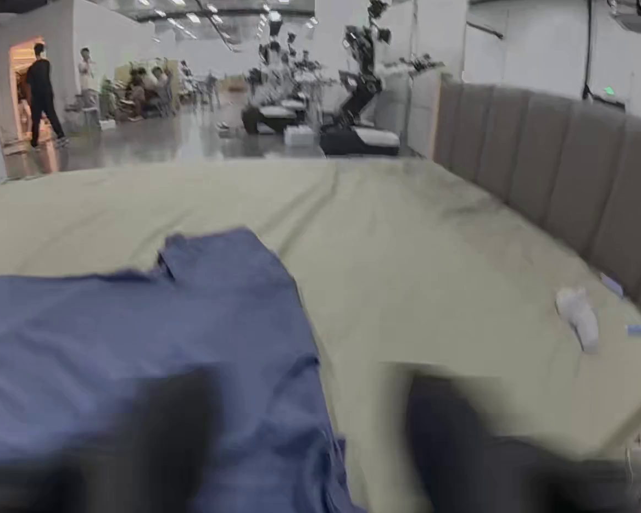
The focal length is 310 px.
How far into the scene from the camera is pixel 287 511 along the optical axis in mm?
201

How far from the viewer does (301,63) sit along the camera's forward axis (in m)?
3.584

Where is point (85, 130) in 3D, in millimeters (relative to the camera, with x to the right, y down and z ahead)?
(-4617, -2411, 4656)

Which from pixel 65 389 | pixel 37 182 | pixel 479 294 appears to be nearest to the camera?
pixel 65 389

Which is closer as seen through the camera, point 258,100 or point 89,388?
point 89,388

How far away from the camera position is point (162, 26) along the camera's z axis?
5.930 meters

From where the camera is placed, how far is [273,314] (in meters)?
0.398

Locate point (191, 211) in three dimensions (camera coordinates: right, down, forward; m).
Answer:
(-0.294, -0.102, 0.671)

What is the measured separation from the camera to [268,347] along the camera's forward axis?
34.9 centimetres

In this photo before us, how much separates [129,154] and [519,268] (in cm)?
381.8

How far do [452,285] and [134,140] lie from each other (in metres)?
4.739

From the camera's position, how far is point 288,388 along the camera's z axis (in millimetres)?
305

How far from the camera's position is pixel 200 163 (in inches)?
40.16

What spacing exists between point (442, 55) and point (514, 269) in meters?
2.786

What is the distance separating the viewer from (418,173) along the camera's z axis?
1058 mm

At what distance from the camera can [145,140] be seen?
12.214 ft

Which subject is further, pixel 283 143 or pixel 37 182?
pixel 283 143

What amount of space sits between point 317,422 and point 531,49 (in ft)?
36.406

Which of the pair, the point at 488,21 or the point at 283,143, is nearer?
the point at 283,143

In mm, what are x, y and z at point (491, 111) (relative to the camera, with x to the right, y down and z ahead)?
(551, -451, 834)

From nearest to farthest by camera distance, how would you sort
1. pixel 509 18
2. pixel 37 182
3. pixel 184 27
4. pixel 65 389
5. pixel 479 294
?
pixel 65 389 < pixel 479 294 < pixel 37 182 < pixel 184 27 < pixel 509 18

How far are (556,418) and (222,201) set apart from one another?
29.81 inches

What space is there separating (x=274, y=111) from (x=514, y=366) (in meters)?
4.105
